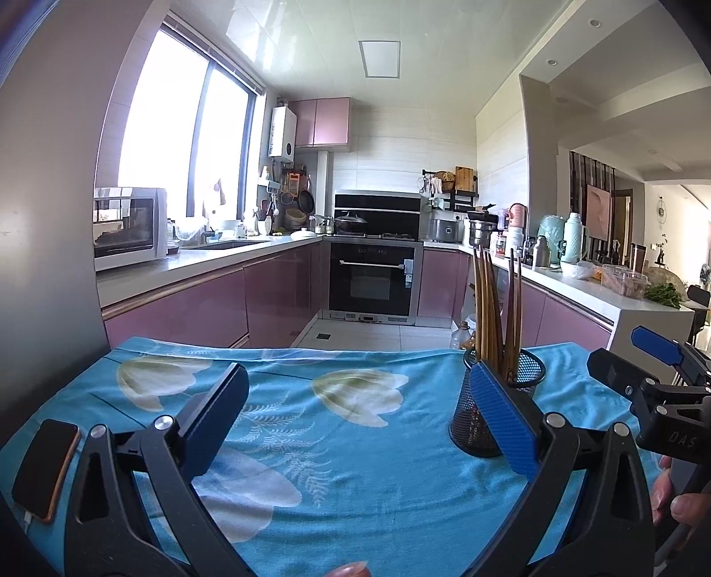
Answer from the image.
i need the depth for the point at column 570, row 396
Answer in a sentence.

The point at column 570, row 396 sits 294 mm from the camera.

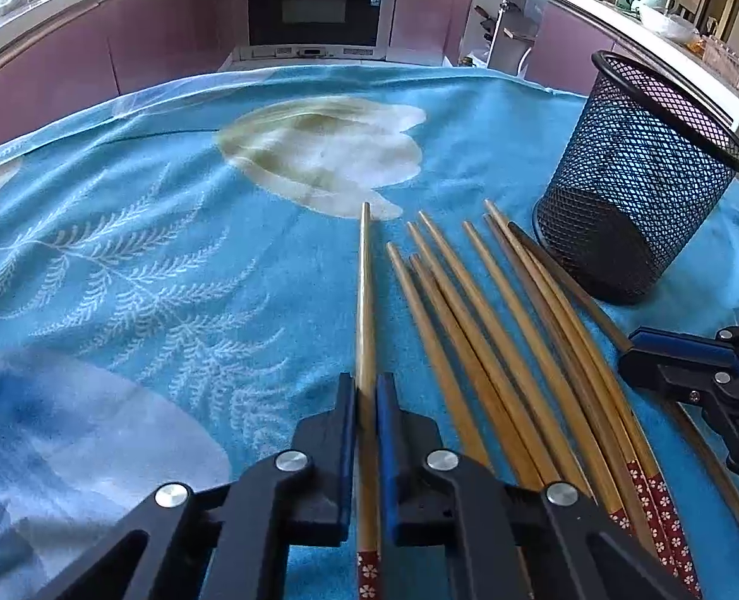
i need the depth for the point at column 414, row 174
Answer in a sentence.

The point at column 414, row 174 sits 205 mm from the camera.

